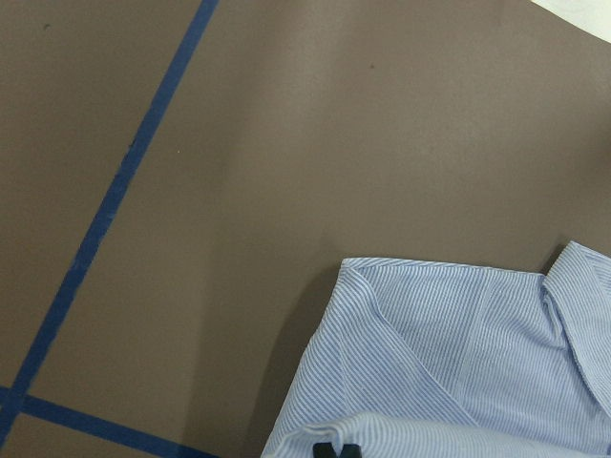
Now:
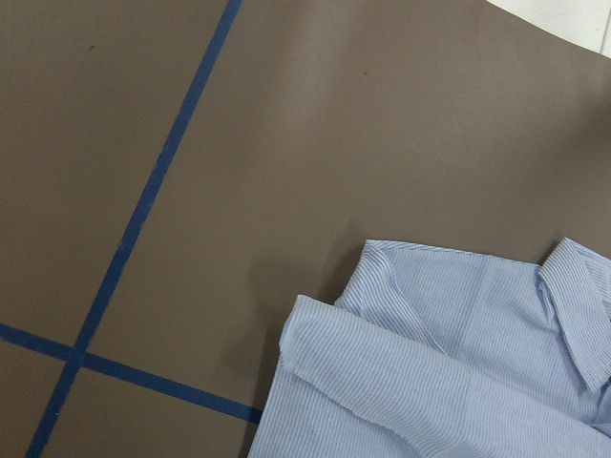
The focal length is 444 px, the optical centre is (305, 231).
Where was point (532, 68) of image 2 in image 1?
[560, 65]
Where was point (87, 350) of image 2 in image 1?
[28, 392]
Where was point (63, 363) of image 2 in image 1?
out of view
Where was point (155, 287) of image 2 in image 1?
[114, 316]
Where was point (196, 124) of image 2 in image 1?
[169, 119]
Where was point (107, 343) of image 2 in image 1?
[53, 384]
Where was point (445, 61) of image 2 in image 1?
[463, 54]
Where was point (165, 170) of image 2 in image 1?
[131, 174]
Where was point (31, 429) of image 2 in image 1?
out of view
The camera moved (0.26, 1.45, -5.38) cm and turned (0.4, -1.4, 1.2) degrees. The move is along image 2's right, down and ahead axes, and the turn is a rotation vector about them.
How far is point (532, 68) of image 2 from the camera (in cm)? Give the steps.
Same point in image 1: (560, 65)
Lens distortion: small
Corrected for the turn = (560, 65) rotated by (-0.4, 1.4, -1.2) degrees = (570, 61)
Parallax in x = 570 - 532 = 38 px
Pixels from centre = 570 - 305 = 265 px
Depth = (focal length * move right - pixels from centre * move ahead) / parallax = (444 * 0.26 - 265 * (-5.38)) / 38 = (115.44 - (-1425.7)) / 38 = 1541.14 / 38 = 40.6 cm
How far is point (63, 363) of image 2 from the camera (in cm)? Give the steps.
Same point in image 1: out of view, so can't triangulate
Estimated depth: about 30.0 cm
